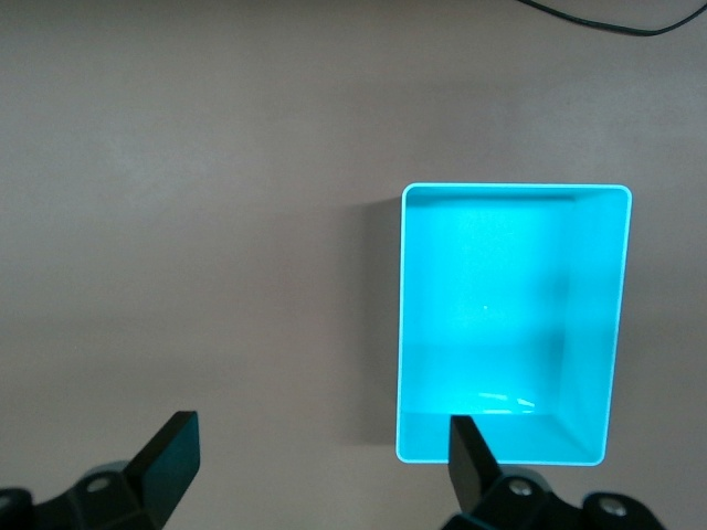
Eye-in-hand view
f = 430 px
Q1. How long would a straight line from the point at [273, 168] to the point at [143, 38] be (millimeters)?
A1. 226 millimeters

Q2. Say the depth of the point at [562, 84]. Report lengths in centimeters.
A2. 52.2 centimeters

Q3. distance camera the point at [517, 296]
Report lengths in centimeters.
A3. 55.9 centimeters

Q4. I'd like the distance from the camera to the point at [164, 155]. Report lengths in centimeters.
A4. 54.7 centimeters

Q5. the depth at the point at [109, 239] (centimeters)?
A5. 56.5 centimeters

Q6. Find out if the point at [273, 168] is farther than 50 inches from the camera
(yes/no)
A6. no

